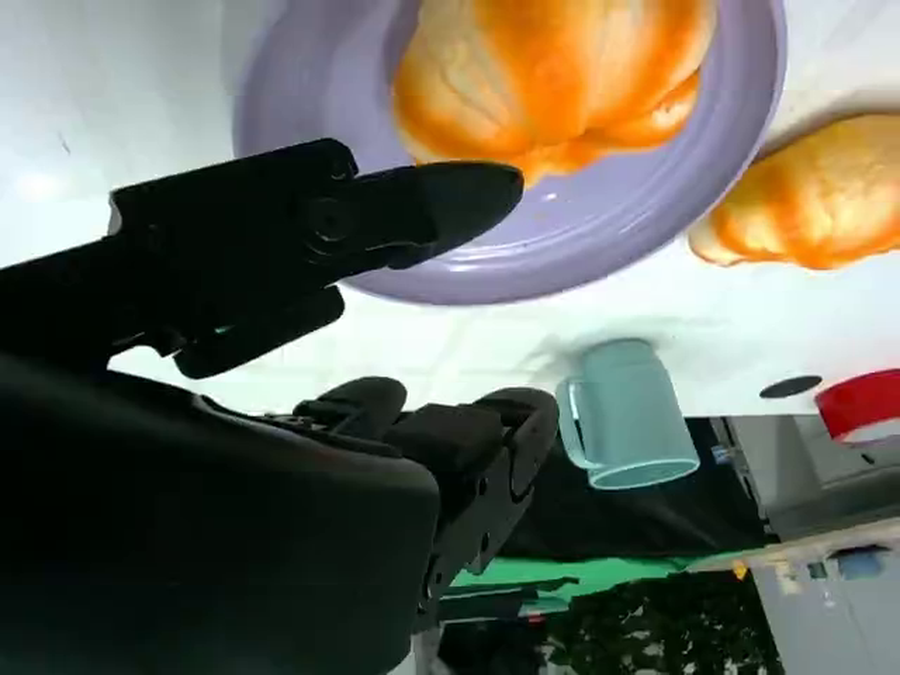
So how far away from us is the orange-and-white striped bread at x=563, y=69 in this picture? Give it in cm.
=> 14.2 centimeters
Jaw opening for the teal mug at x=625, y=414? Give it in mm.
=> 88 millimeters
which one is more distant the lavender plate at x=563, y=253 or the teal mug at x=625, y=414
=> the teal mug
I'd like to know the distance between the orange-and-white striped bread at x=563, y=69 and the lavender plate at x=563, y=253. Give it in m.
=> 0.141 meters
